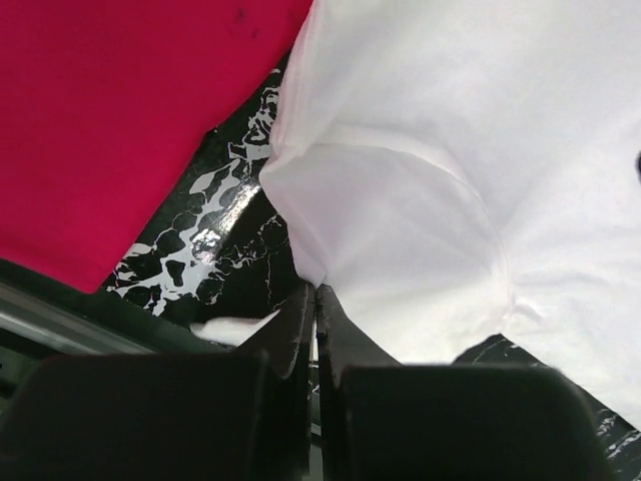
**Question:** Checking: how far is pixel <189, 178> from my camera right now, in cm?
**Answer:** Looks like 19.4 cm.

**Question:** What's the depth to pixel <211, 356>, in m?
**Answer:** Roughly 0.034 m.

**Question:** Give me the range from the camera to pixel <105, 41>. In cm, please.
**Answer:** Its depth is about 14.3 cm.

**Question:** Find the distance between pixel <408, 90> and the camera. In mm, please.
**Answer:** About 189 mm from the camera.

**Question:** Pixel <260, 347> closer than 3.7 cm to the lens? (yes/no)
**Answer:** No

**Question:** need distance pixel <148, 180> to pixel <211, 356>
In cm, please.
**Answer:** Roughly 15.4 cm in a straight line.

